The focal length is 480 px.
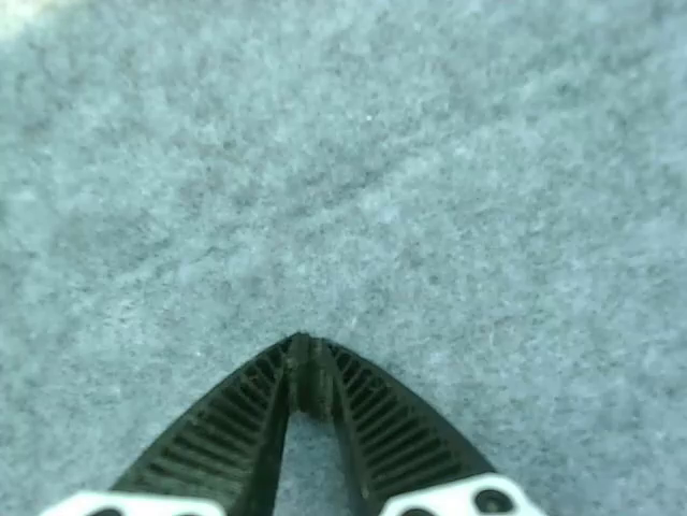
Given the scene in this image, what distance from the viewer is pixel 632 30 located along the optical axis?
10.4 centimetres

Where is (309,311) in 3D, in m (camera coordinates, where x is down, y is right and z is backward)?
(0.013, -0.011, -0.116)

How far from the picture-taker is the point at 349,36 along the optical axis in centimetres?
10.9

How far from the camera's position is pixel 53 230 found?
4.69 inches

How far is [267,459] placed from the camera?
8.8 centimetres

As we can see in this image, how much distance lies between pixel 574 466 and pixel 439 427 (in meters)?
0.048

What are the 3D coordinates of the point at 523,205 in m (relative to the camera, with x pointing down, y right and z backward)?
(-0.012, 0.038, -0.109)

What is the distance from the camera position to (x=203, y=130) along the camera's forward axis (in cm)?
11.4

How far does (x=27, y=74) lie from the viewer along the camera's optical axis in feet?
0.379

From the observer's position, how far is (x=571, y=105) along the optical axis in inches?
4.19

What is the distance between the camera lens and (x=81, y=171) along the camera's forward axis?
117 millimetres

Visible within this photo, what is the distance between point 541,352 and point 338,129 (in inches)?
2.74

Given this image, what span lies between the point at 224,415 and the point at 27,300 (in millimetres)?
68

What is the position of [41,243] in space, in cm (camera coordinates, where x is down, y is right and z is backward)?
(-0.4, -7.8, -12.0)

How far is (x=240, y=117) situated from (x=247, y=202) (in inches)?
0.77

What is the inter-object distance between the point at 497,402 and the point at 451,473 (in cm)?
3.8

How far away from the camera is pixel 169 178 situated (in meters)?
0.115

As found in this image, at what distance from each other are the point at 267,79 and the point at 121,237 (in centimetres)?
5.2
